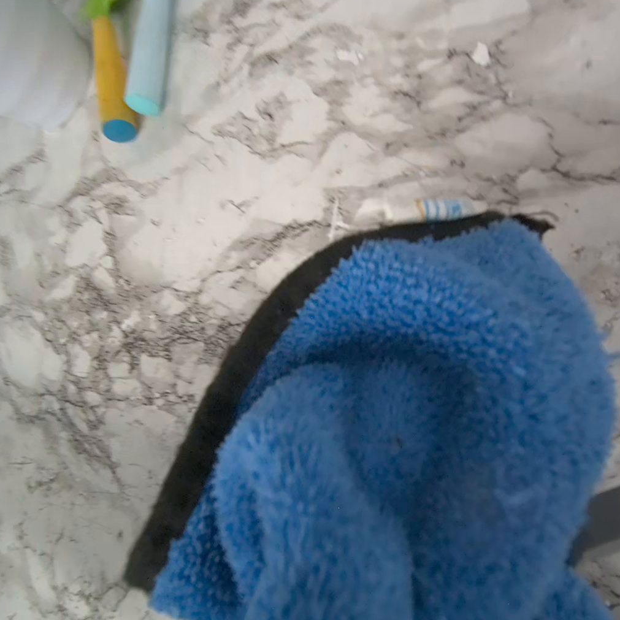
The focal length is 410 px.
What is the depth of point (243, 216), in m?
0.280
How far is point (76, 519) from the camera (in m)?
0.324
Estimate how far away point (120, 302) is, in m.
0.328
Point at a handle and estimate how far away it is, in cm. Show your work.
Location: (117, 116)
Endpoints: (103, 16), (121, 142)
Span in the image = √((121 - 103)² + (142 - 16)²) = 127 px
True span ≈ 10.5 cm
Depth = focal length · true span / span in the image = 410 · 10.5 / 127 = 33.9 cm
